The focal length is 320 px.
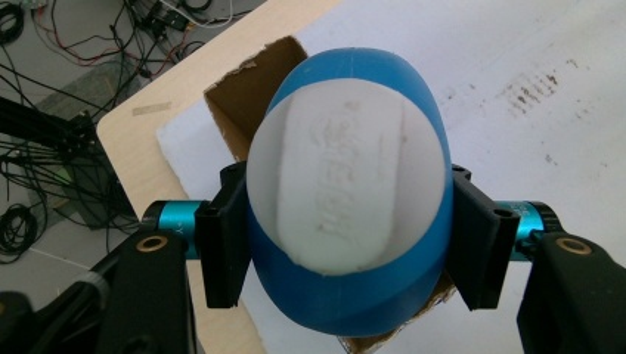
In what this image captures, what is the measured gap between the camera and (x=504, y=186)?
387 mm

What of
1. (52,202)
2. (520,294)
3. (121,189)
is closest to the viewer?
(520,294)

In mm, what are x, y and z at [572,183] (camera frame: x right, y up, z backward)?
(307, -8, -376)

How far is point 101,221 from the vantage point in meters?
1.19

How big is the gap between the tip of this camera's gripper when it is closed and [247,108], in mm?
254

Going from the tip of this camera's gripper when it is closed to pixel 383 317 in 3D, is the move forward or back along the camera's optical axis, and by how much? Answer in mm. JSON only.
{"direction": "back", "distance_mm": 28}

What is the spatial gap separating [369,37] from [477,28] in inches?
5.64

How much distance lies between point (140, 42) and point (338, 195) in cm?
155.9

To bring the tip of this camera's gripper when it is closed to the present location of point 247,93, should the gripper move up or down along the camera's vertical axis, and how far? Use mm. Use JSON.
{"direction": "up", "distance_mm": 92}

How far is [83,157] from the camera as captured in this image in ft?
3.95

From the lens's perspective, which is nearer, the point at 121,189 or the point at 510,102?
the point at 510,102

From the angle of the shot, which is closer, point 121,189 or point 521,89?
point 521,89

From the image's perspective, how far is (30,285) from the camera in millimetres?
1237

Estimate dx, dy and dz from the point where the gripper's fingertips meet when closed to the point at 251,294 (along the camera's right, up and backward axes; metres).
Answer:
(-0.090, -0.146, -0.305)

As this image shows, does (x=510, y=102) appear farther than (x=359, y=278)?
Yes

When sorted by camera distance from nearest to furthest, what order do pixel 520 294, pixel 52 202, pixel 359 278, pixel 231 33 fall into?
pixel 359 278 < pixel 520 294 < pixel 231 33 < pixel 52 202

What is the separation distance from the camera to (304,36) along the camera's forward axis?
466mm

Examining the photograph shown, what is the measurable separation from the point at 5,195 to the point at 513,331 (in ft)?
5.82

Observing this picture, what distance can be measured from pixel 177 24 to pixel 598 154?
1.40m

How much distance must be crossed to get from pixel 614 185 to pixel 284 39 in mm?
407

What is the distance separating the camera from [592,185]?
1.222 feet

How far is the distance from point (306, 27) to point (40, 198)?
1393 mm

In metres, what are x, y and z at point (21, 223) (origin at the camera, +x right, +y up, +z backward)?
(-1.168, -0.186, -1.273)

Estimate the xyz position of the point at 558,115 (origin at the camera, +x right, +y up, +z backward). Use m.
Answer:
(0.303, 0.076, -0.392)

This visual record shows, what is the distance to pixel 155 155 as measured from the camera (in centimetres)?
48.6

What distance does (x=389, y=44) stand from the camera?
17.44 inches

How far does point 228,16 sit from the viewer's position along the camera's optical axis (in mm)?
1267
